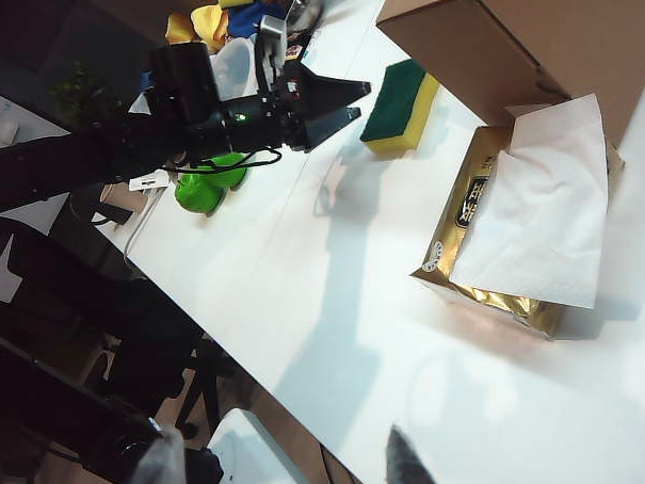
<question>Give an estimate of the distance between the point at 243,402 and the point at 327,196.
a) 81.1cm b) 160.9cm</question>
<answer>b</answer>
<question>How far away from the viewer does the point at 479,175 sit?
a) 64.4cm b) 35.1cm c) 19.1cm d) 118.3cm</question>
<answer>b</answer>
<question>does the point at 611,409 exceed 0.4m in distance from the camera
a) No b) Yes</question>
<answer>a</answer>
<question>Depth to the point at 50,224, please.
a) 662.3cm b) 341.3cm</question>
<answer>b</answer>
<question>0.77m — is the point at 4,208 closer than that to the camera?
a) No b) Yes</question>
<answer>b</answer>
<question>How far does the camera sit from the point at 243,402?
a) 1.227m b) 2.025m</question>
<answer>b</answer>
